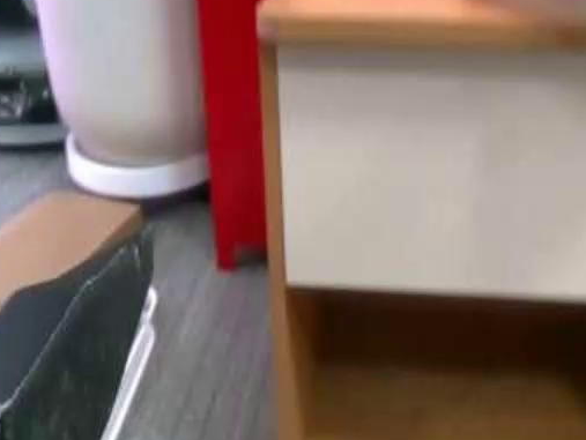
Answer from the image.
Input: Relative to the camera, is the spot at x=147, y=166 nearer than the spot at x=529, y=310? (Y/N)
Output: N
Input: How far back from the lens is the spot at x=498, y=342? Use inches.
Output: ~28.4 in
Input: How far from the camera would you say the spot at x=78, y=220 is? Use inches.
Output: ~41.0 in
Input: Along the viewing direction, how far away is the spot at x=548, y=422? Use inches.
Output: ~24.3 in
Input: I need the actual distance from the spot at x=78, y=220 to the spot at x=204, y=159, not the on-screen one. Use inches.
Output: ~9.5 in
